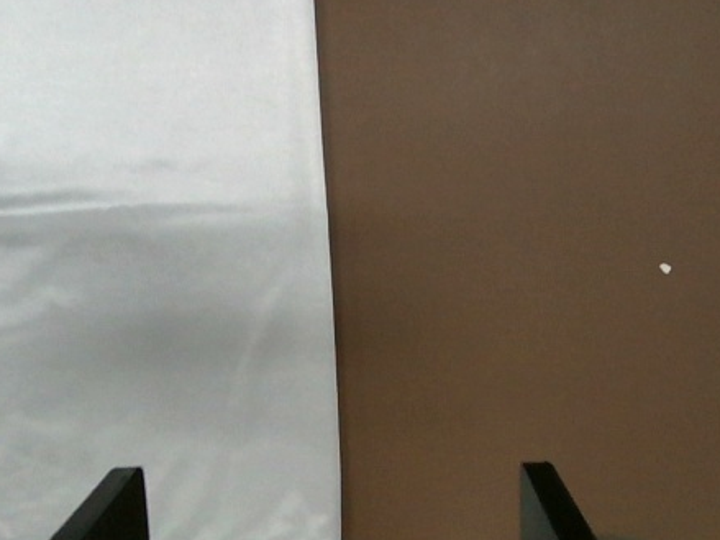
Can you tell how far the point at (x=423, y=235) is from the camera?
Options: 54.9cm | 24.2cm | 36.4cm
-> 54.9cm
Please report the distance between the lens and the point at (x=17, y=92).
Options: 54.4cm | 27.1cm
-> 54.4cm
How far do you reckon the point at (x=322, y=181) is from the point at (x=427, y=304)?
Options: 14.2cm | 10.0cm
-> 14.2cm
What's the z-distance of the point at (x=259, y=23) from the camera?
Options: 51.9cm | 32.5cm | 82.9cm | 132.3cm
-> 51.9cm
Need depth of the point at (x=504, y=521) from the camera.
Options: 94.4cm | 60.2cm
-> 60.2cm
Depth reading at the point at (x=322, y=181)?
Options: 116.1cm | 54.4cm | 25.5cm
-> 54.4cm
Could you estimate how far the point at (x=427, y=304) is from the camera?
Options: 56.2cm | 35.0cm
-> 56.2cm
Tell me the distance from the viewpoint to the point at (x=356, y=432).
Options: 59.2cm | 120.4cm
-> 59.2cm
